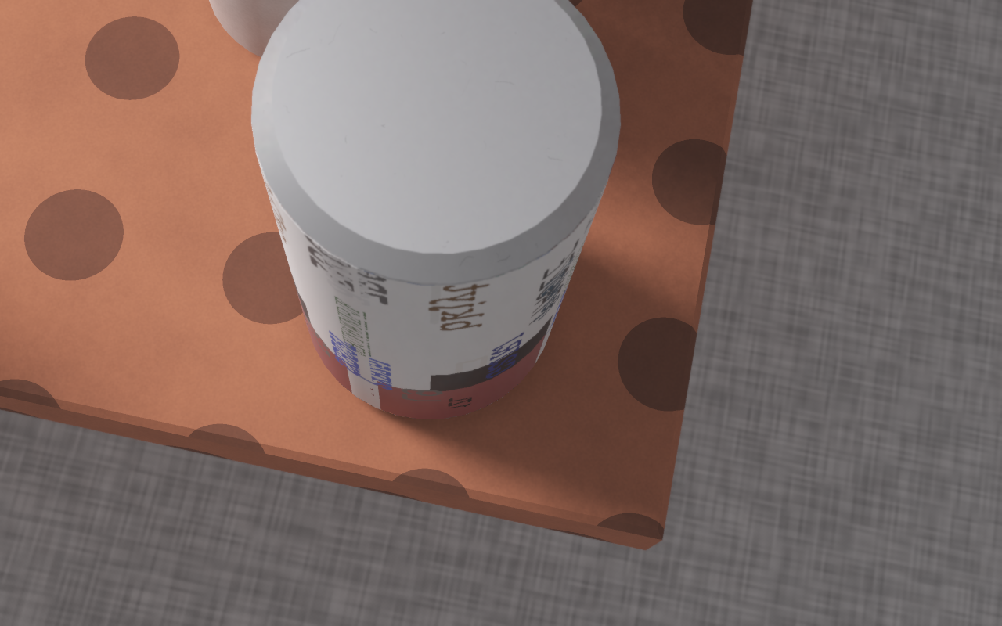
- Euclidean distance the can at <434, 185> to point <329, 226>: 2 centimetres.
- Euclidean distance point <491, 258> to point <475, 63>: 4 centimetres.
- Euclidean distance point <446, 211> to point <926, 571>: 100 centimetres.
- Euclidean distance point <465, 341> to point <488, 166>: 5 centimetres.
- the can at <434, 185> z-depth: 22 centimetres.
